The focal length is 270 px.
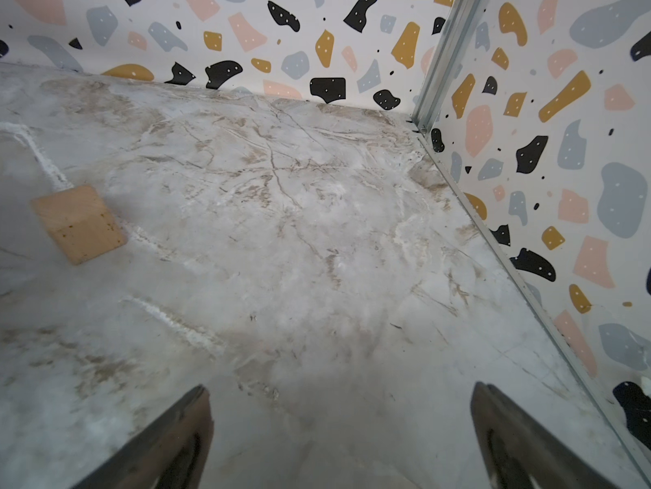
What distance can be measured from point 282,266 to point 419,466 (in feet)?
0.460

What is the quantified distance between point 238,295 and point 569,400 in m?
0.235

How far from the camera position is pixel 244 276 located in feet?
0.648

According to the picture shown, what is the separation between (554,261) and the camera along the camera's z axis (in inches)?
10.72

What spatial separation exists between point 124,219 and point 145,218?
0.042 ft

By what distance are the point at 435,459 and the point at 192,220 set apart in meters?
0.219

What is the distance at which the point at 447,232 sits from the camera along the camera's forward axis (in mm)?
264

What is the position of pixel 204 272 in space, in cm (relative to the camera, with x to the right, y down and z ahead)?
(-8.2, 1.8, 19.4)

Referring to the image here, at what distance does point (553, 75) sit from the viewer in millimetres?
270

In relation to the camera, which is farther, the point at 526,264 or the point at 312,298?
the point at 526,264

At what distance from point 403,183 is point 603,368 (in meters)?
0.249

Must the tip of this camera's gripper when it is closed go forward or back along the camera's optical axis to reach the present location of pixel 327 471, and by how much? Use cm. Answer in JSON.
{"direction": "forward", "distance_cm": 4.1}

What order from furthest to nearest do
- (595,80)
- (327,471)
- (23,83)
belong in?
1. (23,83)
2. (595,80)
3. (327,471)

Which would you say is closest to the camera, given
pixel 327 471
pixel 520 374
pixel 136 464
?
pixel 136 464

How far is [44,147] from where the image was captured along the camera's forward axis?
242 millimetres

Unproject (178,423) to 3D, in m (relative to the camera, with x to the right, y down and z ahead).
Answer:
(-0.041, 0.047, 0.081)

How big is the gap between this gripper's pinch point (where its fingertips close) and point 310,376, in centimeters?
7.3

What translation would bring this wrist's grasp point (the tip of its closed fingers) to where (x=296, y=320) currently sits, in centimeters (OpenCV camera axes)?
(-2.6, -0.3, 8.7)

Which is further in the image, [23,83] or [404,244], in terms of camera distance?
[23,83]

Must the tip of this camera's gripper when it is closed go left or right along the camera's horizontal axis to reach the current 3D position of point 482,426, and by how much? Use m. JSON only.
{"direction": "right", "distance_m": 0.046}

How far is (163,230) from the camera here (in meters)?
0.211

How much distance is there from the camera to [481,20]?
13.81 inches

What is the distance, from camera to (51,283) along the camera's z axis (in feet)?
0.570

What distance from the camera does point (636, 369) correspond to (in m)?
0.211

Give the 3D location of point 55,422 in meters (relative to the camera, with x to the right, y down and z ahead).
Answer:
(-0.123, 0.076, 0.135)

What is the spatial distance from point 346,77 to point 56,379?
1.408 feet

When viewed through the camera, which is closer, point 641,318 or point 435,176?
point 641,318
